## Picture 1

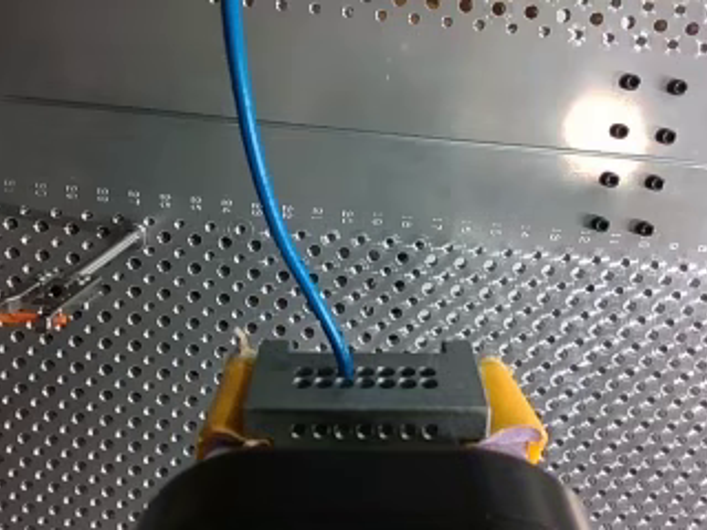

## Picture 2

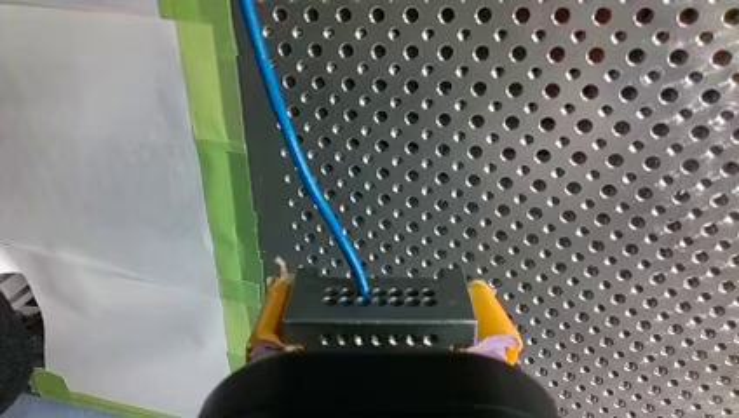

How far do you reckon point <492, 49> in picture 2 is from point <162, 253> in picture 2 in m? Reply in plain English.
A string stretched from point <492, 49> in picture 2 to point <162, 253> in picture 2 would measure 0.327 meters.

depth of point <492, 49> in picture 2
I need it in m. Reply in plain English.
The camera sees point <492, 49> in picture 2 at a depth of 0.295 meters.

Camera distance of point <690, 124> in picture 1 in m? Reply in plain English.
The depth of point <690, 124> in picture 1 is 0.426 meters.

